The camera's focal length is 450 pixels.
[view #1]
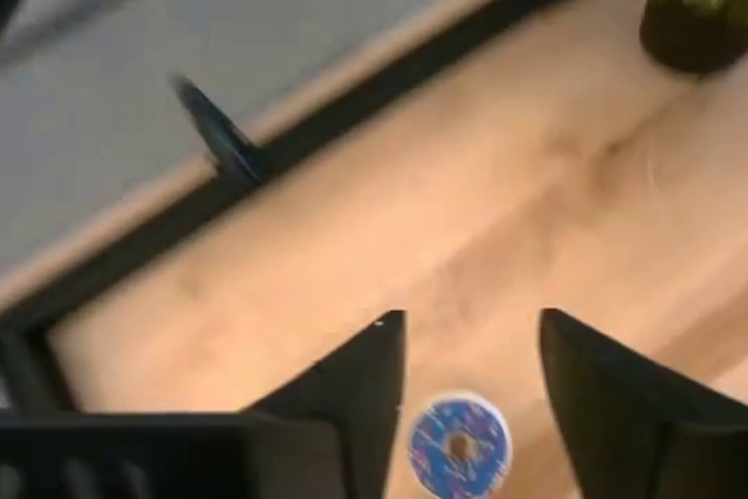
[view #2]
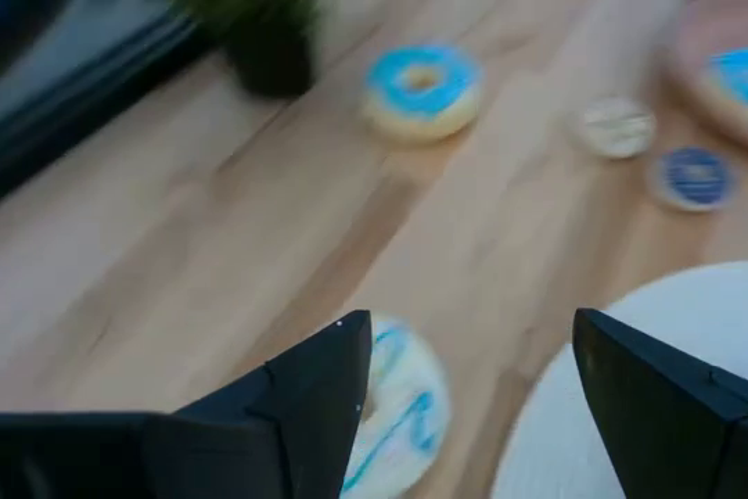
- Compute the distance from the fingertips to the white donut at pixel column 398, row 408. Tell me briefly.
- About 96 millimetres.
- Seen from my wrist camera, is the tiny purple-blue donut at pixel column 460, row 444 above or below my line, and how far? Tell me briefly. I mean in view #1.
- 97 millimetres down relative to the gripper axis.
